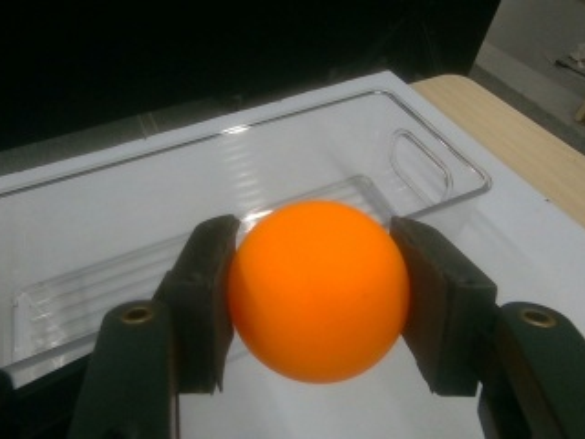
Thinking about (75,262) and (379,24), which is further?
(379,24)

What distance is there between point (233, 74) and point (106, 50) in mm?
381

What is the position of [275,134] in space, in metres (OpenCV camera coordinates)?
(-0.011, -0.051, 0.238)

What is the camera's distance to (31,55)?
878mm

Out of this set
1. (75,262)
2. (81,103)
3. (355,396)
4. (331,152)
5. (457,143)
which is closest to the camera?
(355,396)

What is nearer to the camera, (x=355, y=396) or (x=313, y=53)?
(x=355, y=396)

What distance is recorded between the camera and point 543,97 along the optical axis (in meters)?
1.541

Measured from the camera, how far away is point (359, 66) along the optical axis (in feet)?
4.427

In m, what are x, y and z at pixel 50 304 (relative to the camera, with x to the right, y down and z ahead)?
(-0.142, 0.050, 0.226)

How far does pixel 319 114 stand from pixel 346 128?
27 millimetres

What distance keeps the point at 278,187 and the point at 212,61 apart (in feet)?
3.332

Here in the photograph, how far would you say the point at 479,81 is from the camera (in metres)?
1.610

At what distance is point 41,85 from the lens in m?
0.962

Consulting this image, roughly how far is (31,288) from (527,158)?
0.391m

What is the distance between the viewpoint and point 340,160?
0.921 feet

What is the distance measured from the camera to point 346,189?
0.959ft

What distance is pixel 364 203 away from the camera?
0.283 metres
